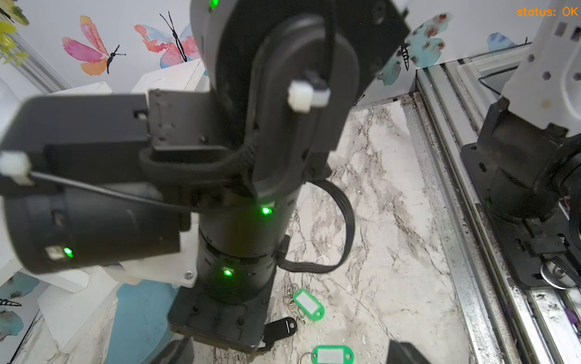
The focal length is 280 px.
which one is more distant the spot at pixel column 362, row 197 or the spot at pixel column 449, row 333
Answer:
The spot at pixel column 362, row 197
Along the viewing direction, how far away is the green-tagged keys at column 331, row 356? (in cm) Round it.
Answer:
31 centimeters
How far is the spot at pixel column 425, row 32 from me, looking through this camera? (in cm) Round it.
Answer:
52 centimeters
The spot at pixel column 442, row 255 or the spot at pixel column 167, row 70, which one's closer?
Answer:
The spot at pixel column 442, row 255
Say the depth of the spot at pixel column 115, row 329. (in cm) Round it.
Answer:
41 centimeters
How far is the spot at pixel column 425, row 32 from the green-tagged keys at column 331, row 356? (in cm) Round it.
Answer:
53 centimeters
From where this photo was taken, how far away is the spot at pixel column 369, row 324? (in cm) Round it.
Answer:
32 centimeters
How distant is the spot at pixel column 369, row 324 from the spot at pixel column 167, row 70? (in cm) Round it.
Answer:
54 centimeters
